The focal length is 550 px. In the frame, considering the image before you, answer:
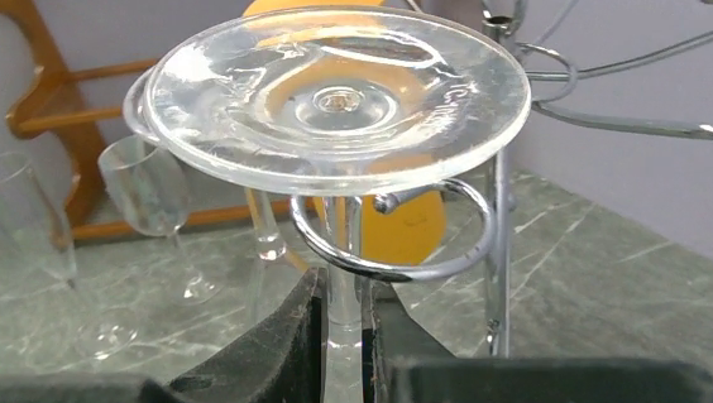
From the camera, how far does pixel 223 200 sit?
28.59 inches

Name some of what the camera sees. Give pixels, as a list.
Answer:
- wine glass (336, 104)

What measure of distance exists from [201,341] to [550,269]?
1.176 feet

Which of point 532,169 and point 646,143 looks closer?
point 646,143

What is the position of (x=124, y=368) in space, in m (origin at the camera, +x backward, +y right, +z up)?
(-0.535, -0.227, -0.163)

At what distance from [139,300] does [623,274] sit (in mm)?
510

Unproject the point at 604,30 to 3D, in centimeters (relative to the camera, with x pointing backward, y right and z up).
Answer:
(-51.6, 23.6, 16.2)

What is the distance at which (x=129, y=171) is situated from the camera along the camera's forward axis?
1.612 feet

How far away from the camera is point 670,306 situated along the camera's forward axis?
1.611 ft

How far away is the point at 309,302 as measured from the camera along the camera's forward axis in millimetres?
118

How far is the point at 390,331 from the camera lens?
0.098m

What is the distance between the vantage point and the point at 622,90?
52.9 cm

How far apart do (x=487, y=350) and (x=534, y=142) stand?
28.8cm

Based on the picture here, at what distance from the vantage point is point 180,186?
1.759 ft

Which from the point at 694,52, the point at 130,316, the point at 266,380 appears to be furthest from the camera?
the point at 130,316

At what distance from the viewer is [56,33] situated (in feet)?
2.344

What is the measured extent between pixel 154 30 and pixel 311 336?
2.535 ft

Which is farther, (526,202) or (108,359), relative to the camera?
(526,202)
